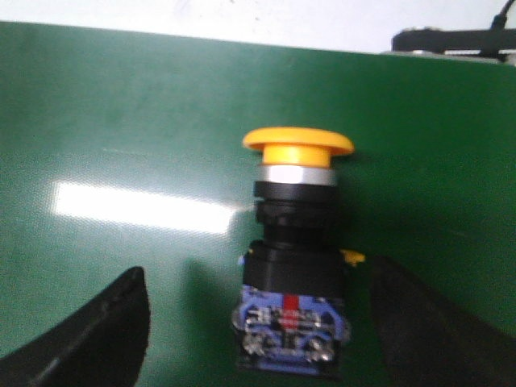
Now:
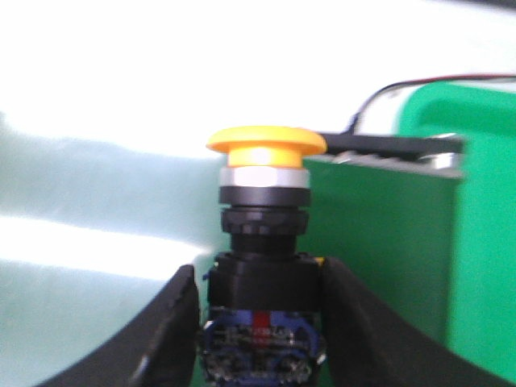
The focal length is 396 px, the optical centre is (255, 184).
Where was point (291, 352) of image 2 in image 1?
moved
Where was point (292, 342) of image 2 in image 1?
moved
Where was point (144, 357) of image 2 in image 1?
on the gripper
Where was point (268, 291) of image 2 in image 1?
moved
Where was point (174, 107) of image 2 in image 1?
[254, 22]
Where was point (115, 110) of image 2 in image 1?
[181, 30]
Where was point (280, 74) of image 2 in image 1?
out of view
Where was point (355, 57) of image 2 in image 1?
out of view
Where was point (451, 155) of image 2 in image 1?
out of view
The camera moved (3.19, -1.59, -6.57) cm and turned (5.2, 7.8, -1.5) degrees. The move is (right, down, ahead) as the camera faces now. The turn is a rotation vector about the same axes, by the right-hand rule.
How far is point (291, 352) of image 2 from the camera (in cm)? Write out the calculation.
Match in image 1: it moved, so can't triangulate
Depth ~ 10.1 cm
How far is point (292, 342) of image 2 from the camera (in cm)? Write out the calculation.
Match in image 1: it moved, so can't triangulate
Depth ~ 10.2 cm
